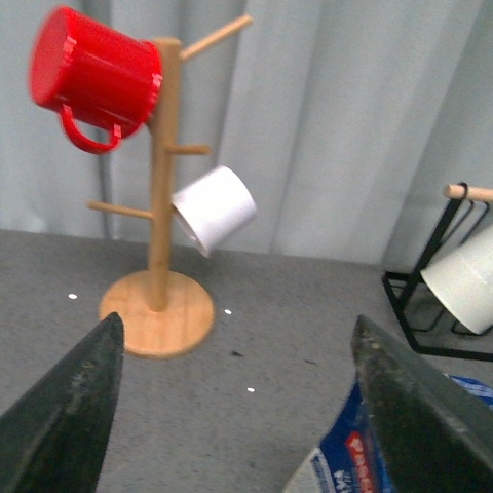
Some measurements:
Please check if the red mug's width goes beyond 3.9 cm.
yes

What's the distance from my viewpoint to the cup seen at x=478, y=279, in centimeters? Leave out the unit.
39.2

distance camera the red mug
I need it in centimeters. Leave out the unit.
26.4

